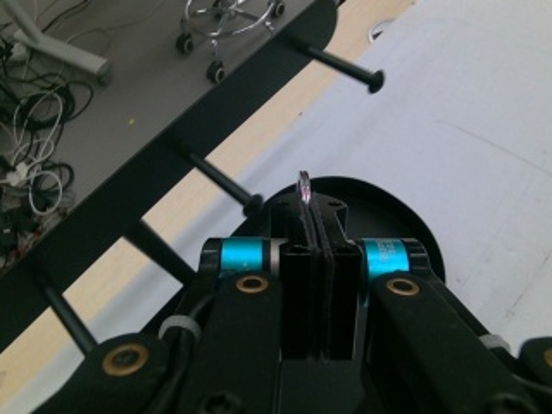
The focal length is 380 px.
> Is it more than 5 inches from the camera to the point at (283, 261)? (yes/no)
no
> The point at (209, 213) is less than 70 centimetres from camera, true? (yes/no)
yes
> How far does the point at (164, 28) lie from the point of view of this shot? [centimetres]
approx. 154.8 centimetres
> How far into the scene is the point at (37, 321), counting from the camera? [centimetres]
approx. 32.5 centimetres
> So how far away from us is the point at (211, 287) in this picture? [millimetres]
approx. 81 millimetres
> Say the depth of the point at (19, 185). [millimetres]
approx. 1302 millimetres
